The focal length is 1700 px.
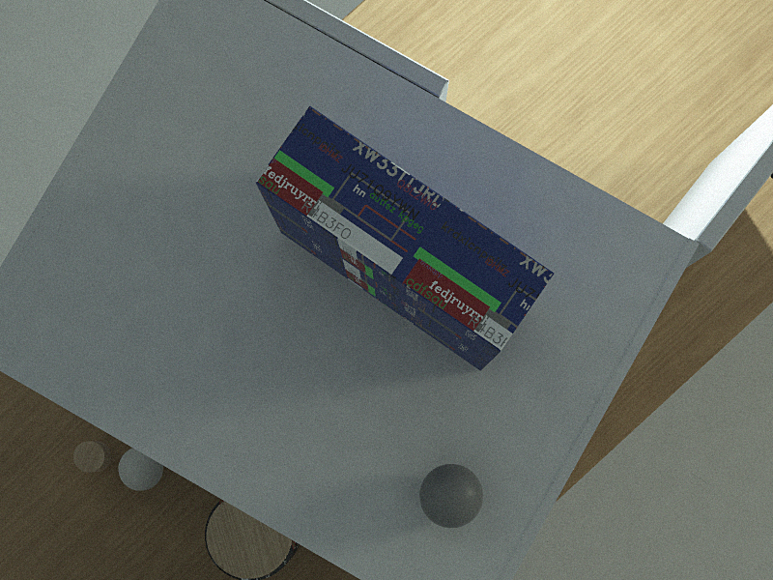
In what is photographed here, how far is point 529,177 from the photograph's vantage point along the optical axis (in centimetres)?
117.8

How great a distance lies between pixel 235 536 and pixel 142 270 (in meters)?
0.516

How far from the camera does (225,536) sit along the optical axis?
5.326 feet

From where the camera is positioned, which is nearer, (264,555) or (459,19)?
(264,555)

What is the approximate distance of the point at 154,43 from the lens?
1.188 m

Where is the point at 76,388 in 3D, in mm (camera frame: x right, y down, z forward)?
(-212, 67, 1165)

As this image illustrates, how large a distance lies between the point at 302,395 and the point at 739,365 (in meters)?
1.637

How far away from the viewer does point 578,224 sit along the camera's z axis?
3.853 ft

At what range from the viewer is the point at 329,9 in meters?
2.739

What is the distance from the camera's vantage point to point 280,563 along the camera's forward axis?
5.322 feet

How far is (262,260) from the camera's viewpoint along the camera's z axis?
46.17 inches

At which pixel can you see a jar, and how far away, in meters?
(245, 544), 1.623 meters

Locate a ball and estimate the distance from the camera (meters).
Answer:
(139, 471), 1.711 meters

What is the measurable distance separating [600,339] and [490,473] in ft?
0.389

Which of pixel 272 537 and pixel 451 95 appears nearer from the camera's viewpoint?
pixel 272 537

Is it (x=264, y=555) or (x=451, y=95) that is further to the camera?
(x=451, y=95)

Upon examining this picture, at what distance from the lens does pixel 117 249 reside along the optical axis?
46.22 inches

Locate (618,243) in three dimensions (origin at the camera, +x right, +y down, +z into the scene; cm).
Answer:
(16.0, -3.2, 117.3)

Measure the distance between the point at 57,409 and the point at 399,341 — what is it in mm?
697
